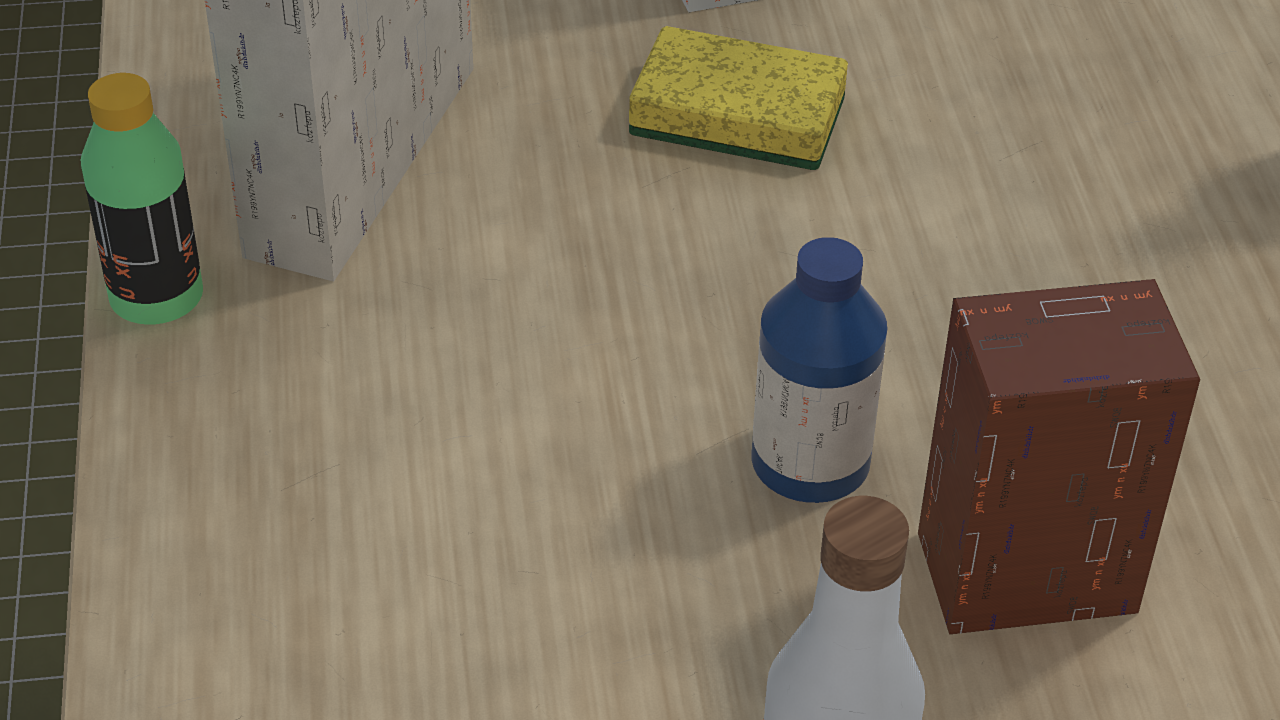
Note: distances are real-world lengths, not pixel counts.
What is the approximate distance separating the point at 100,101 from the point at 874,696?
0.513 m

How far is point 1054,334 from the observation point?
981 mm

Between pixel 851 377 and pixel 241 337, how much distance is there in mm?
335

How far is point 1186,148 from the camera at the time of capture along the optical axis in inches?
51.89

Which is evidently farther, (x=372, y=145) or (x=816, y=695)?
(x=372, y=145)

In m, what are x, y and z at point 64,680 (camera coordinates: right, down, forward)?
(-0.261, 0.145, 1.040)

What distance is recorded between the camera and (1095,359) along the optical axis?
97.0cm

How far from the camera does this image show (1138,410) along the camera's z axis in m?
0.972

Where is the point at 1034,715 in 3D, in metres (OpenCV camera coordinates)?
(0.178, 0.160, 1.032)

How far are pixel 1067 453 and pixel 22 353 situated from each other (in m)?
1.651

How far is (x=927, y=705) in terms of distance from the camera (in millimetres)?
1036

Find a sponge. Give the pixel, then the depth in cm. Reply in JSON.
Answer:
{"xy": [738, 97], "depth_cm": 130.1}

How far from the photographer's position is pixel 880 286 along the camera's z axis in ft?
4.042

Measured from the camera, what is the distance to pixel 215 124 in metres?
1.321

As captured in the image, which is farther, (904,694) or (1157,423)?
(1157,423)

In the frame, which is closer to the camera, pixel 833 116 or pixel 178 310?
pixel 178 310

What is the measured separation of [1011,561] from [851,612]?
0.235 m

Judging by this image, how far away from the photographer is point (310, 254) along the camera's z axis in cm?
121.9
